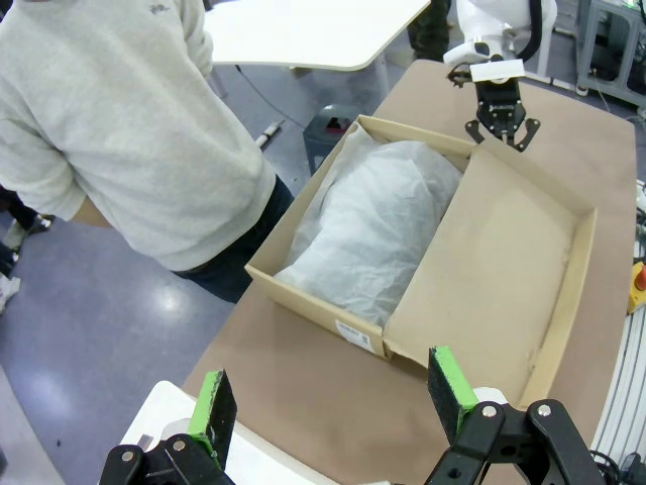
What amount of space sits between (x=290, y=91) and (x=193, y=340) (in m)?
1.800

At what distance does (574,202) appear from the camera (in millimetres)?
488

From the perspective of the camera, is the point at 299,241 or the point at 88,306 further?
the point at 88,306

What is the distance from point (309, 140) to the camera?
59.96 inches

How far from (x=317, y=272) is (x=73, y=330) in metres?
2.100

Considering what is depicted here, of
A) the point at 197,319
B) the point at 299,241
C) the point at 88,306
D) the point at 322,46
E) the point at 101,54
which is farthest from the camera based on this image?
the point at 88,306

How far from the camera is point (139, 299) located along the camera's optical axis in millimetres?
1854

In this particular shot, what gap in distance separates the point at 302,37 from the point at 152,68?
73.0 centimetres

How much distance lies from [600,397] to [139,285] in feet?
6.859

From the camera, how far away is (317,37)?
1025mm

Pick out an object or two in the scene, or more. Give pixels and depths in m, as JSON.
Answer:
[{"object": "box", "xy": [302, 294], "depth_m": 0.449}]

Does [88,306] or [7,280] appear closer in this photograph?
[88,306]

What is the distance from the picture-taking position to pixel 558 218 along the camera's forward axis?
0.505 m

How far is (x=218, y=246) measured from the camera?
75.4 cm

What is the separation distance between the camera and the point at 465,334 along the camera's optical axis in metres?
0.424

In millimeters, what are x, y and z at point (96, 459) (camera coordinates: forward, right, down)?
(1396, -1159, 1077)

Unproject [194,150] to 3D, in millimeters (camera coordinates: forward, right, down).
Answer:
(589, -221, -168)

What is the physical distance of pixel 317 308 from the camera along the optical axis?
454mm
